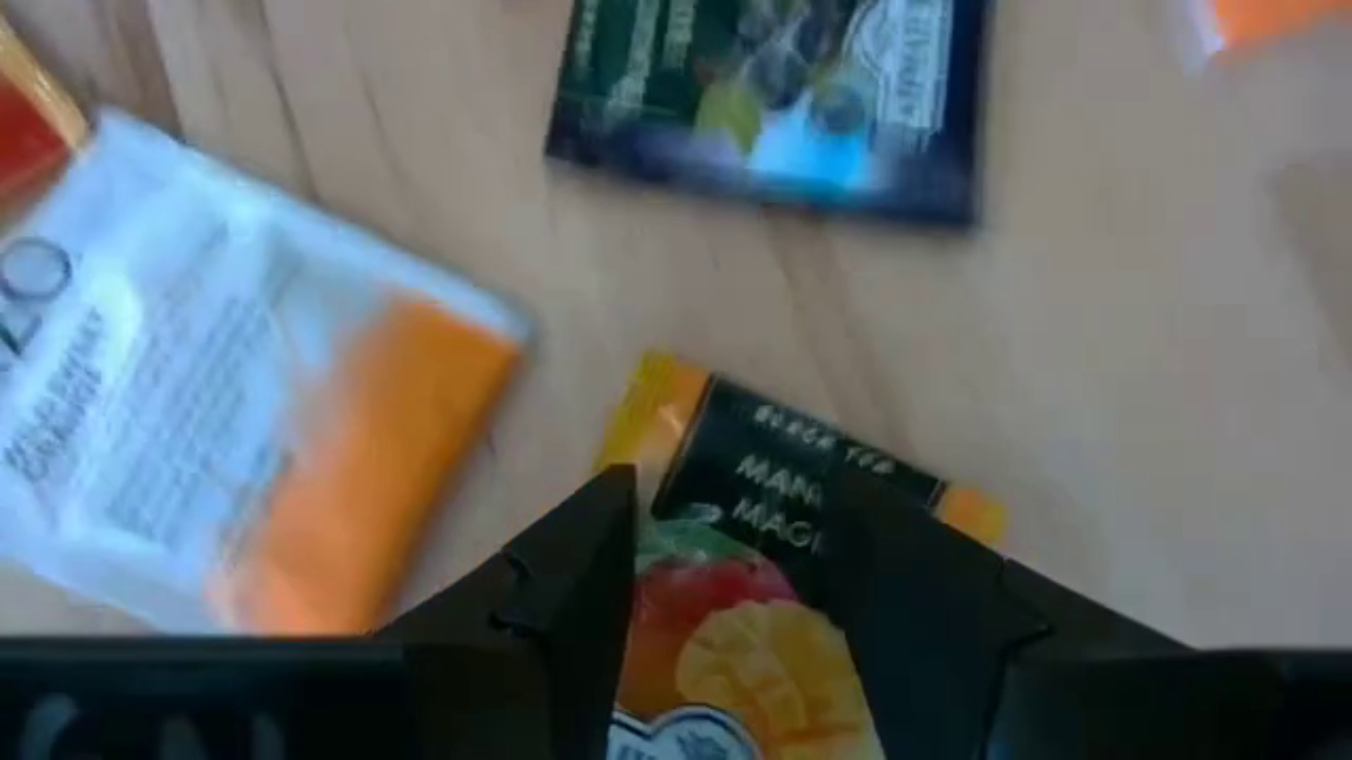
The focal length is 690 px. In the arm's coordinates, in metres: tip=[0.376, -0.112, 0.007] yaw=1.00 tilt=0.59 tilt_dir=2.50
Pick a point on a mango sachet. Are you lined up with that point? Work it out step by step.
Mango sachet: at (677, 454)
Going straight down, the gripper lands at: (743, 504)
Offset right in the picture ≈ -0.011 m
Offset up in the picture ≈ 0.007 m
Picture right, in the arm's axes = (cos(yaw), sin(yaw)) = (cos(1.00), sin(1.00)) = (0.540, 0.841)
Picture up, in the arm's axes = (-sin(yaw), cos(yaw)) = (-0.841, 0.540)
Move = offset right · picture right + offset up · picture up = -0.011 · (0.540, 0.841) + 0.007 · (-0.841, 0.540) = (-0.012, -0.005) m
New position = tip + move = (0.376, -0.112) + (-0.012, -0.005) = (0.364, -0.117) m
Length of the move = √((-0.012)² + (-0.005)²) = 0.013 m
Lined up (within 0.02 m)? 0.013 < 0.02, so yes
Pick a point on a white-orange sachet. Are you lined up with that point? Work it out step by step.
White-orange sachet: at (233, 465)
Going straight down, the gripper lands at: (743, 504)
Offset right in the picture ≈ -0.079 m
Offset up in the picture ≈ 0.005 m
Picture right, in the arm's axes = (cos(yaw), sin(yaw)) = (cos(1.00), sin(1.00)) = (0.540, 0.841)
Picture up, in the arm's axes = (-sin(yaw), cos(yaw)) = (-0.841, 0.540)
Move = offset right · picture right + offset up · picture up = -0.079 · (0.540, 0.841) + 0.005 · (-0.841, 0.540) = (-0.047, -0.064) m
New position = tip + move = (0.376, -0.112) + (-0.047, -0.064) = (0.329, -0.176) m
Length of the move = √((-0.047)² + (-0.064)²) = 0.079 m
Lined up (within 0.02 m)? 0.079 ≥ 0.02, so no
